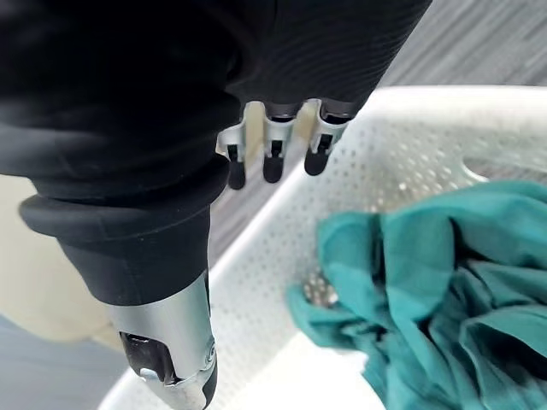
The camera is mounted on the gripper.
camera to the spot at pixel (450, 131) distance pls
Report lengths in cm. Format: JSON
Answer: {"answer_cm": 16.5}
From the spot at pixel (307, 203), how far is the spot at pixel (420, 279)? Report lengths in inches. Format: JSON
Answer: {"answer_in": 3.6}
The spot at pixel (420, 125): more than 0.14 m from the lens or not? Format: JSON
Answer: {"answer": true}
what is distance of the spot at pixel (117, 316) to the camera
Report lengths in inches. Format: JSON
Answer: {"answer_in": 2.8}
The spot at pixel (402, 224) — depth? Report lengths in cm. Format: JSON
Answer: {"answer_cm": 16.1}
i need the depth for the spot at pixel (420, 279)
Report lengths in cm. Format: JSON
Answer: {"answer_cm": 15.6}
